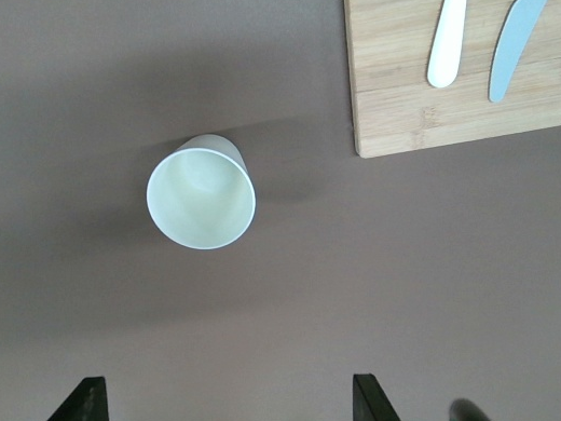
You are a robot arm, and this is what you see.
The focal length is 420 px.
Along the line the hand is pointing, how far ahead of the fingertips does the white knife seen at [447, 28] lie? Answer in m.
0.158 meters
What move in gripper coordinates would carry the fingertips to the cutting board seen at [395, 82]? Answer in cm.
right 12.0 centimeters, up 15.4 centimeters and forward 17.6 centimeters
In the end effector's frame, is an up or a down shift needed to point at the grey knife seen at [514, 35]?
up
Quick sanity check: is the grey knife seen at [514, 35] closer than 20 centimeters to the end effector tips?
no
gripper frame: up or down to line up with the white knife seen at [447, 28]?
up
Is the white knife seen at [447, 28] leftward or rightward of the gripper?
right
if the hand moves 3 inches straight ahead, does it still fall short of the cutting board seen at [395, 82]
yes
